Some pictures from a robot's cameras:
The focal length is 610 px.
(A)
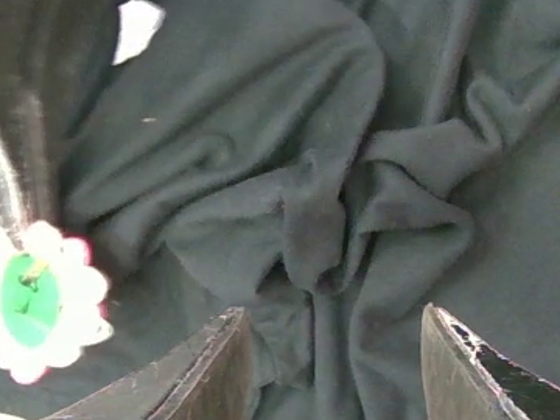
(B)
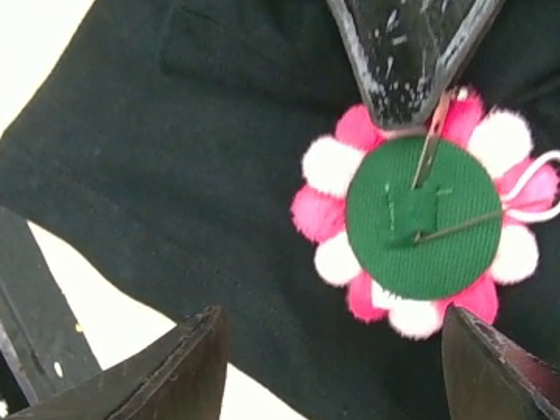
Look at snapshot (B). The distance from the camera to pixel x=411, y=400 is 18 centimeters.
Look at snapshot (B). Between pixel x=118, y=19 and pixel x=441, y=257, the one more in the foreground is pixel x=441, y=257.
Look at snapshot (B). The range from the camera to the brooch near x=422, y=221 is 15 centimeters.
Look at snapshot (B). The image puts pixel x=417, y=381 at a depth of 18 centimeters.
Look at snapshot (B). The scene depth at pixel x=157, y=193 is 19 centimeters.
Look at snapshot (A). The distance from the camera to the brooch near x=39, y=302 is 26 centimeters.
